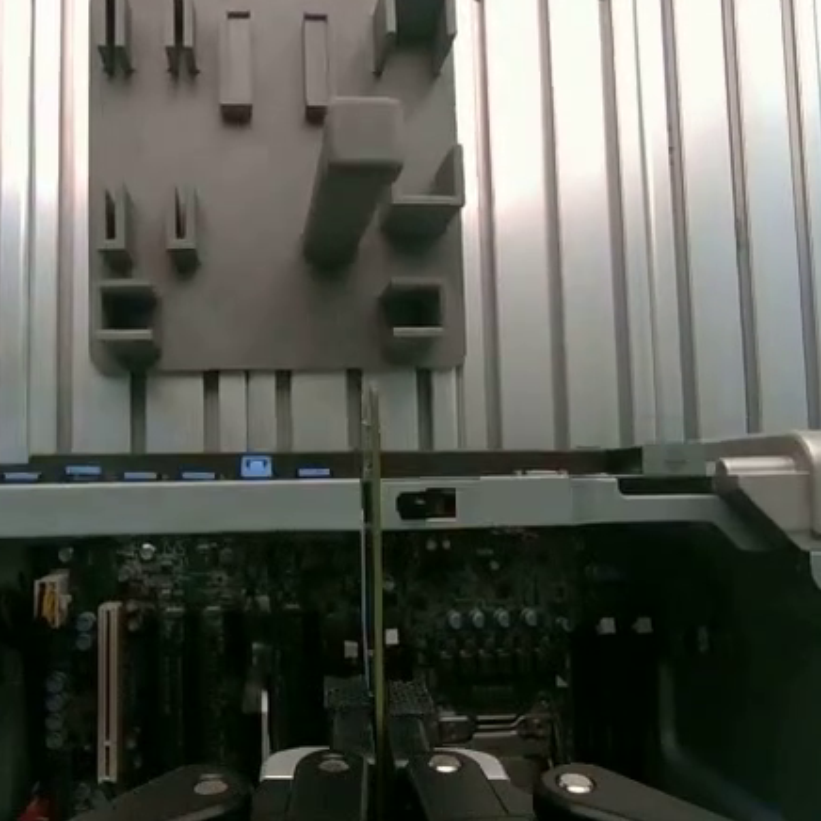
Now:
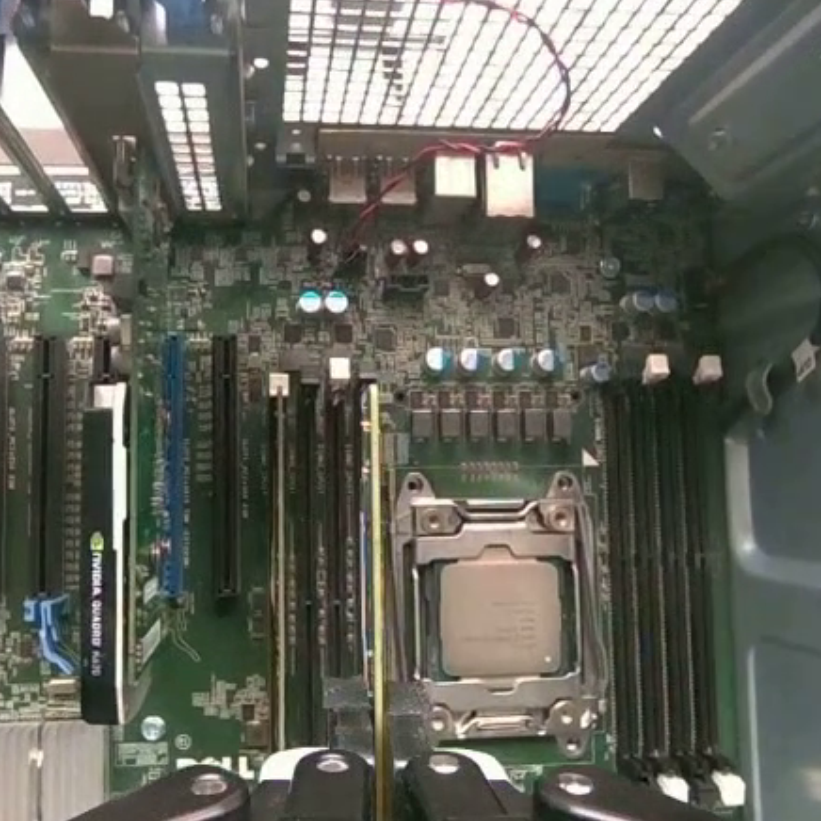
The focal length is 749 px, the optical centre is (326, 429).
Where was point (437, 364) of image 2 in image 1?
[456, 625]
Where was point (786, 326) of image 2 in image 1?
[693, 609]
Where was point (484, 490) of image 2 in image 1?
[488, 708]
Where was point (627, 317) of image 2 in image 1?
[590, 581]
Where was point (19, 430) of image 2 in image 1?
[172, 672]
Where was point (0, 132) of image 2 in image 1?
hidden
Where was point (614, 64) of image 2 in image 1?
hidden
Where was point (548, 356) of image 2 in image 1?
[532, 616]
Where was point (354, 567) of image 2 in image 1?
hidden
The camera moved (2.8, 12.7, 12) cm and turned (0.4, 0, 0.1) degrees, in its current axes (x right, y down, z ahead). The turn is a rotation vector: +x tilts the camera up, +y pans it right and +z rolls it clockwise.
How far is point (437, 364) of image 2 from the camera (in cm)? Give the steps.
Same point in image 1: (456, 625)
Lens distortion: small
With the camera's turn undone = (456, 625) rotated by (-0.4, 0, -0.1) degrees = (457, 630)
Disparity in y = 630 - 364 = 266 px
Pixels from centre = 630 - 429 = 201 px
Depth = (focal length · move down - pixels from centre · move ahead) / disparity = (749 · 12.7 - 201 · 12) / 266 = (9512.3 - 2412) / 266 = 7100.3 / 266 = 26.7 cm
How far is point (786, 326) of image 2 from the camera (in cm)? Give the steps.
Same point in image 1: (693, 609)
Lens distortion: small
With the camera's turn undone = (693, 609) rotated by (-0.4, 0, -0.1) degrees = (694, 614)
Disparity in y = 614 - 326 = 288 px
Pixels from centre = 614 - 429 = 185 px
Depth = (focal length · move down - pixels from centre · move ahead) / disparity = (749 · 12.7 - 185 · 12) / 288 = (9512.3 - 2220) / 288 = 7292.3 / 288 = 25.3 cm
